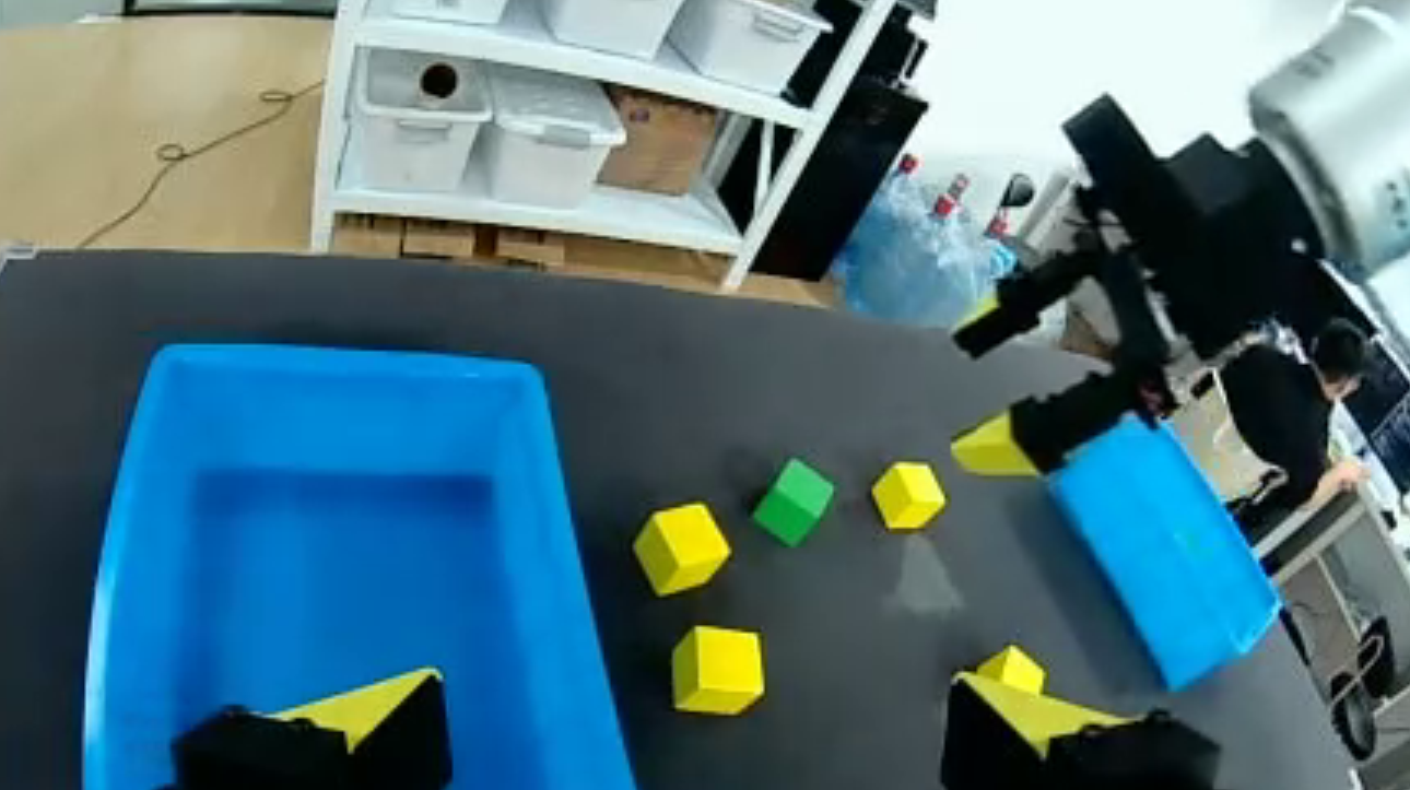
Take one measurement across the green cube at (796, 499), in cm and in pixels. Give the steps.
Real size ~ 4.4 cm
Edges: (772, 536), (816, 470)
Size in the image = sqrt((816 - 772)**2 + (536 - 470)**2) = 79 px
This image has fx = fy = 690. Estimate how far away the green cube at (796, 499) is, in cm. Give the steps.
Distance = focal length * real size / size in the image = 690 * 4.4 / 79 = 38.4 cm
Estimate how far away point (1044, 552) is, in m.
0.478
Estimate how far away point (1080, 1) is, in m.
1.933
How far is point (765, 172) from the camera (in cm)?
173.7
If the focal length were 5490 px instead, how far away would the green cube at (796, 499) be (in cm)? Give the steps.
Distance = focal length * real size / size in the image = 5490 * 4.4 / 79 = 305.8 cm
